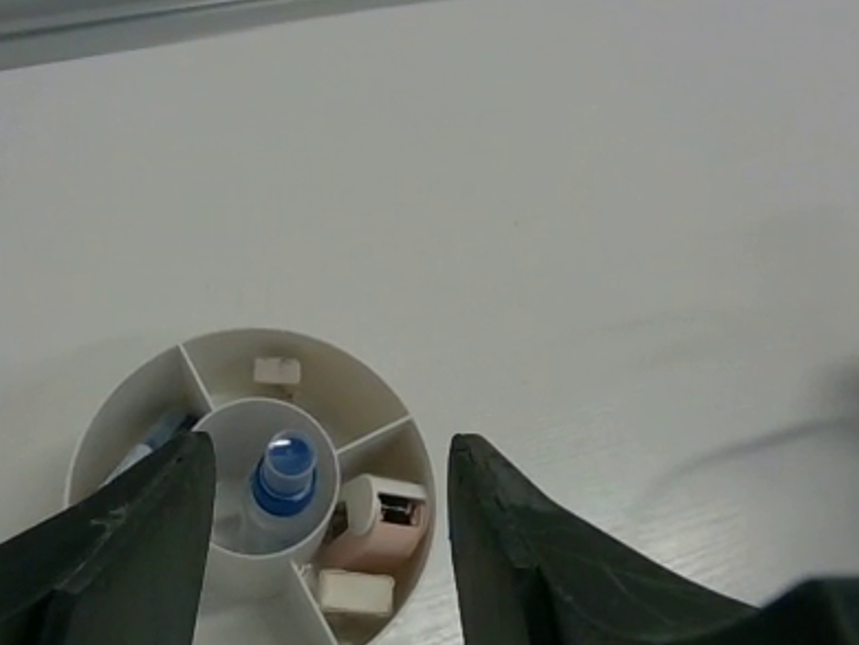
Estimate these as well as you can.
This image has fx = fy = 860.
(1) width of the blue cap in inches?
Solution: 0.9 in
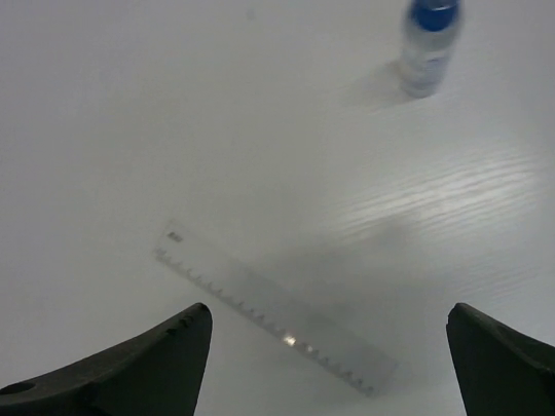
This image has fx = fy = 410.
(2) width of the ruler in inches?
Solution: 1.4 in
